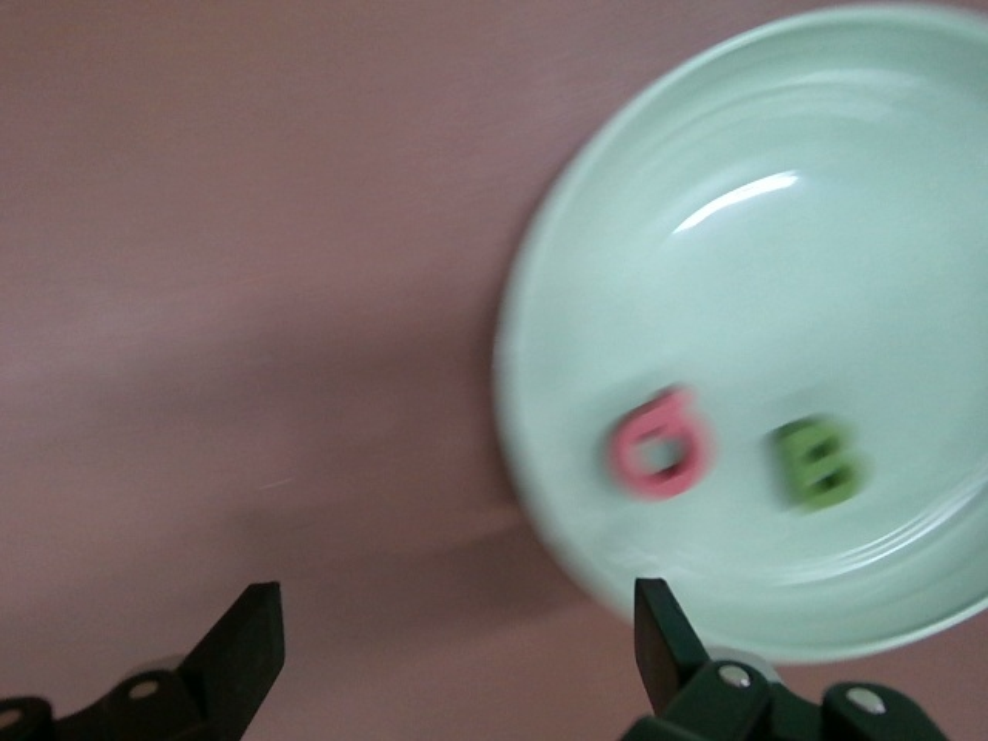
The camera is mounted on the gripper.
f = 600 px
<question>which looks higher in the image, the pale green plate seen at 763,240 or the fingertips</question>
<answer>the pale green plate seen at 763,240</answer>
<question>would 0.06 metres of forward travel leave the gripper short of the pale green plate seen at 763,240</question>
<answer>no</answer>
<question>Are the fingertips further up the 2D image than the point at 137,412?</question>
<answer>no</answer>
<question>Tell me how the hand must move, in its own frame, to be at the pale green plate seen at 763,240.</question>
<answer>0.097 metres to the right / 0.099 metres up / 0.039 metres forward</answer>
